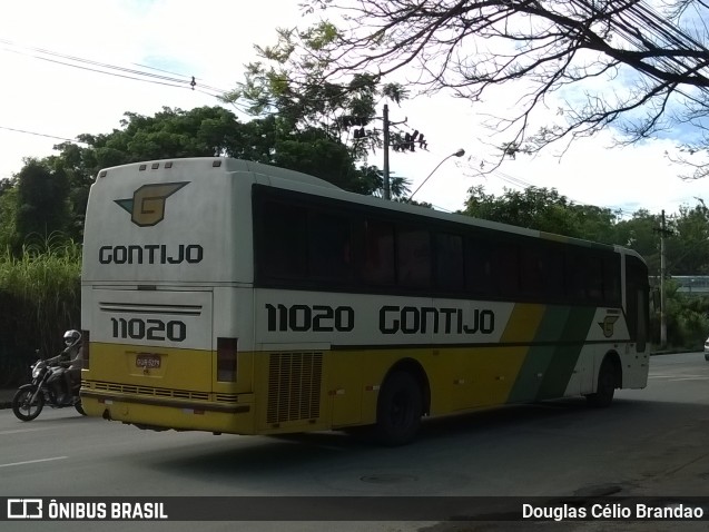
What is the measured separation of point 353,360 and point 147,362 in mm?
2494

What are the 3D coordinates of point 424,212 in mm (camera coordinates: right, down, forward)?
(1003, -772, 11679)

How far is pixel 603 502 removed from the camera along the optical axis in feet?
26.8

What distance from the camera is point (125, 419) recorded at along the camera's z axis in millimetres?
9408

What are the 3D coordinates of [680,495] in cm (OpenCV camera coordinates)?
(337, 238, 845)

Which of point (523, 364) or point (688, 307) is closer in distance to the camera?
point (523, 364)

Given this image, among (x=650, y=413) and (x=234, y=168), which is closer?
(x=234, y=168)

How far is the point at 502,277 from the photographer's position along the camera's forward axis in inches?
520

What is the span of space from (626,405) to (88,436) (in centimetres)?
1092

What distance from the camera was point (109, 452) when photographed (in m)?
10.3

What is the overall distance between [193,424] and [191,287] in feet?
4.87

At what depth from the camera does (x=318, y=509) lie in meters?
7.57

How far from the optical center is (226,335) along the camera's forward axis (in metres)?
8.71

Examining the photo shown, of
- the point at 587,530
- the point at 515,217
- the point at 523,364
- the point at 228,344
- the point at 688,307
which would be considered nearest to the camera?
the point at 587,530

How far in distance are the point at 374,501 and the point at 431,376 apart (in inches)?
149

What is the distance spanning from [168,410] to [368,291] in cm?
295

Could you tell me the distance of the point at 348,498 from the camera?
8055 mm

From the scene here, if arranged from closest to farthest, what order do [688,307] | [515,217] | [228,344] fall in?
[228,344] → [515,217] → [688,307]

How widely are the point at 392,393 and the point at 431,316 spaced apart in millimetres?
1341

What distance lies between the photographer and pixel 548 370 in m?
14.4

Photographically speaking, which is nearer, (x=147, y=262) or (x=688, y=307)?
(x=147, y=262)

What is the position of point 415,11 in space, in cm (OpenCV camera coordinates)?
(74, -309, 991)

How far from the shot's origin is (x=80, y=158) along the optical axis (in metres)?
37.3
